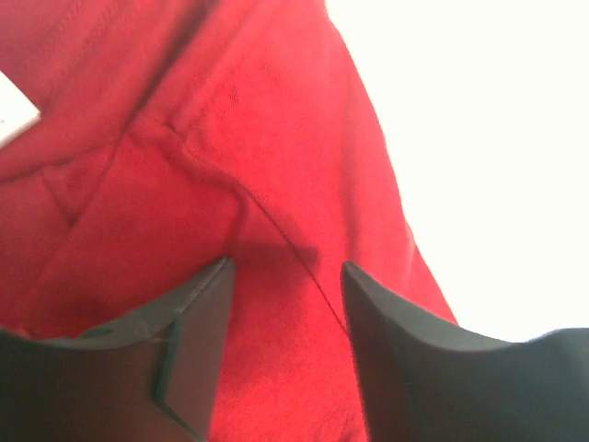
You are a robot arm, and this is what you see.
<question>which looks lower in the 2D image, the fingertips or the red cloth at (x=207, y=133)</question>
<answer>In the 2D image, the fingertips appear lower than the red cloth at (x=207, y=133).</answer>
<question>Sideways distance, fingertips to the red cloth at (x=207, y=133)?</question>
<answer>Estimate: 29 millimeters left.</answer>
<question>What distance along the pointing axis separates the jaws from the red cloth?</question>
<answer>Around 33 millimeters forward.</answer>
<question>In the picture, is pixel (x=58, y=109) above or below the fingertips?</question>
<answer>Pixel (x=58, y=109) appears above the fingertips in the picture.</answer>
